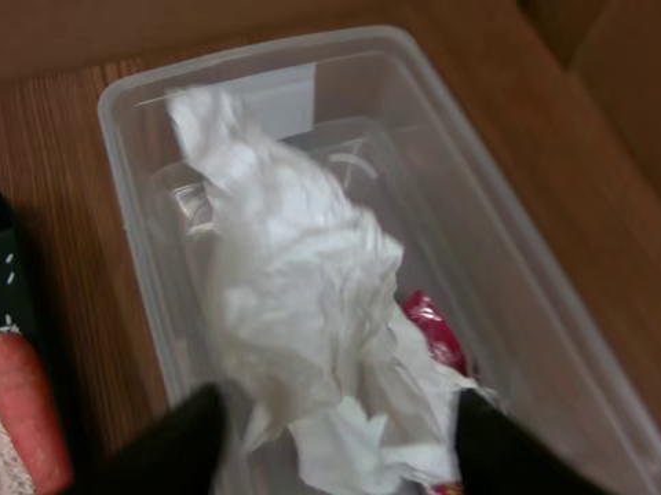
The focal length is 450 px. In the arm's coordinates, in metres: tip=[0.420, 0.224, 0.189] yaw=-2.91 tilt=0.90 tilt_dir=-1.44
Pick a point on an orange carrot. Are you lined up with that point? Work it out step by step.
Orange carrot: pixel (14, 380)
Going straight down, the gripper lands at: (299, 434)
Gap right in the picture ~ -0.154 m
Gap up in the picture ~ 0.024 m
Picture right, in the arm's axes = (cos(yaw), sin(yaw)) = (cos(-2.91), sin(-2.91)) = (-0.973, -0.230)
Picture up, in the arm's axes = (-sin(yaw), cos(yaw)) = (0.230, -0.973)
Move = gap right * picture right + gap up * picture up = -0.154 * (-0.973, -0.230) + 0.024 * (0.230, -0.973) = (0.155, 0.012) m
Target = tip + move = (0.420, 0.224) + (0.155, 0.012) = (0.575, 0.236) m
Distance to move = sqrt(0.155**2 + 0.012**2) = 0.155 m
Lined up (within 0.02 m)? 0.155 >= 0.02, so no
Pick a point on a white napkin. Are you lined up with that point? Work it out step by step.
White napkin: pixel (322, 351)
Going straight down, the gripper lands at: (299, 434)
Gap right in the picture ~ 0.009 m
Gap up in the picture ~ 0.040 m
Picture right, in the arm's axes = (cos(yaw), sin(yaw)) = (cos(-2.91), sin(-2.91)) = (-0.973, -0.230)
Picture up, in the arm's axes = (-sin(yaw), cos(yaw)) = (0.230, -0.973)
Move = gap right * picture right + gap up * picture up = 0.009 * (-0.973, -0.230) + 0.040 * (0.230, -0.973) = (0.000, -0.041) m
Target = tip + move = (0.420, 0.224) + (0.000, -0.041) = (0.420, 0.183) m
Distance to move = sqrt(0.000**2 + (-0.041)**2) = 0.041 m
Lined up (within 0.02 m)? 0.041 >= 0.02, so no
